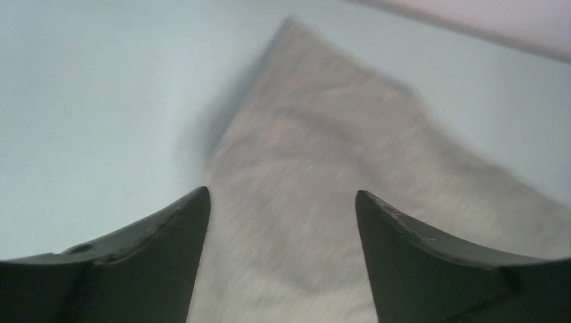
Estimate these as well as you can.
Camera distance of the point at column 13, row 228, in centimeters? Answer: Depth: 23.8 centimeters.
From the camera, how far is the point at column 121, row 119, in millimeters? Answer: Somewhere near 252 millimeters.
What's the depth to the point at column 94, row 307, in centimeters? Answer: Looks like 6.0 centimeters.
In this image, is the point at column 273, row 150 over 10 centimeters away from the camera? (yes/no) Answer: yes
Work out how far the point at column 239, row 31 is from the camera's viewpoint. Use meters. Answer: It's 0.273 meters away.
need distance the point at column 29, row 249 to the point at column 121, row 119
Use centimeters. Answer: Roughly 13.2 centimeters.
